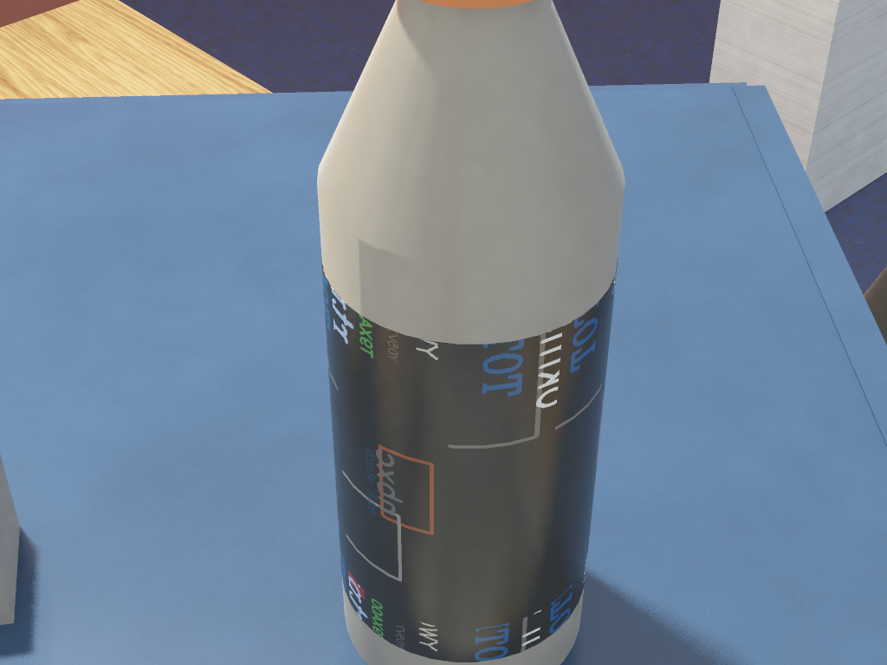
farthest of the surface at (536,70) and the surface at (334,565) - the surface at (334,565)
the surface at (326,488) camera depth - 0.364 m
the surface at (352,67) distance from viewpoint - 2.779 m
